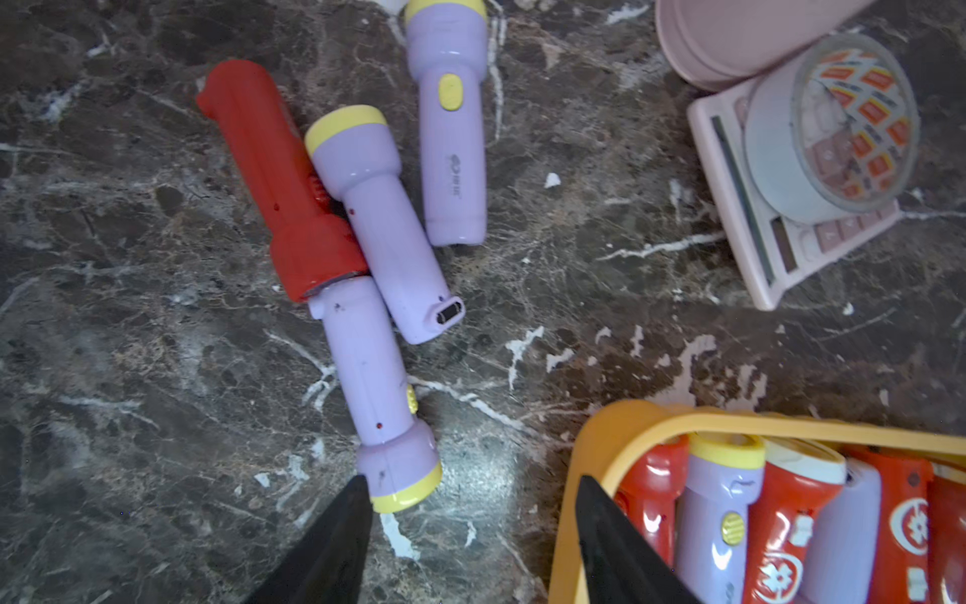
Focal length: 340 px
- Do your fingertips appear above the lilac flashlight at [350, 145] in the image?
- no
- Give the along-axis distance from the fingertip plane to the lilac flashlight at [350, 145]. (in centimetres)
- approximately 12.4 centimetres
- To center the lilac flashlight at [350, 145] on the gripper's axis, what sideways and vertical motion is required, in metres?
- 0.062 metres left, 0.076 metres up
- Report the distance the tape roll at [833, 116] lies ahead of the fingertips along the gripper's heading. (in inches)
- approximately 6.9 inches
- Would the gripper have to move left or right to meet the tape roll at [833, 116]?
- right
